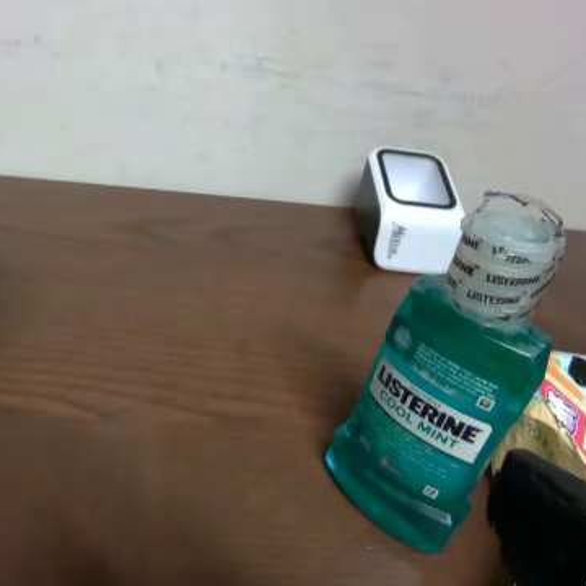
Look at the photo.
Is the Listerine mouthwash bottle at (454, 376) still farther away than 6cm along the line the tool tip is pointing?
Yes
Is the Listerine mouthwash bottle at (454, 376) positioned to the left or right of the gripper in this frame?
Right
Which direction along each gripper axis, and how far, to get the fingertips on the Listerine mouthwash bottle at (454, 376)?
Right 9.3cm, then down 5.6cm, then forward 11.3cm
